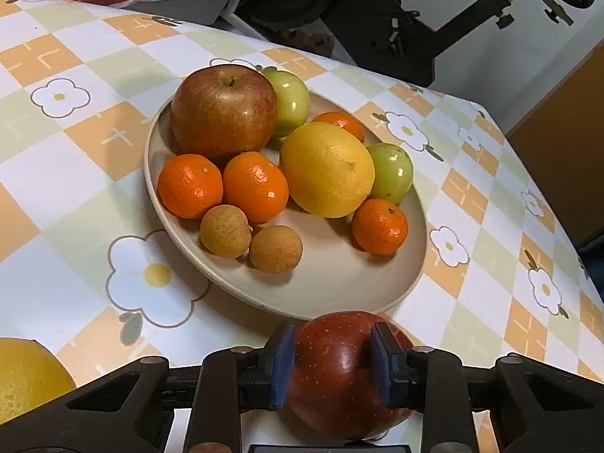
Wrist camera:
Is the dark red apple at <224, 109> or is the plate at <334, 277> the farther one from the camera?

the plate

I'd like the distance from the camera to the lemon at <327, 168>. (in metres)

0.231 metres

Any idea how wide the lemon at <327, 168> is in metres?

0.060 metres

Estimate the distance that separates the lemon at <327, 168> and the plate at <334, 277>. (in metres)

0.068 metres

